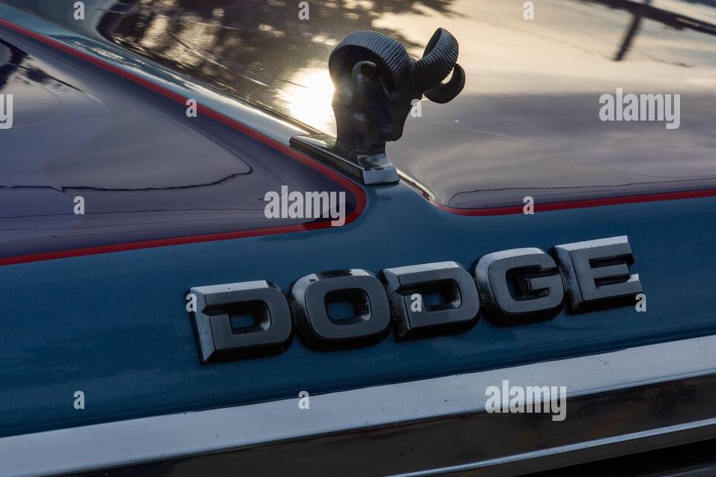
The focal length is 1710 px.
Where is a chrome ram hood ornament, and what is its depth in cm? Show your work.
Position in the image: (381, 99)
Edges: (326, 162), (441, 28)
Apparent size = sqrt((441 - 326)^2 + (162 - 28)^2) = 177 px
True size: about 10.5 cm
Distance from the camera = focal length * true size / apparent size = 1710 * 10.5 / 177 = 101.4 cm
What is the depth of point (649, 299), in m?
1.027
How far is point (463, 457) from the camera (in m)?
0.968
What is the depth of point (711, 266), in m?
1.048
